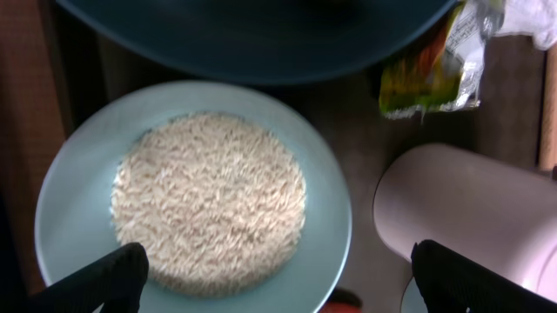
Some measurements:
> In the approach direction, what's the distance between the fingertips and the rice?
Roughly 4.8cm.
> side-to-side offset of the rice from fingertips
Probably 3.4cm to the left.
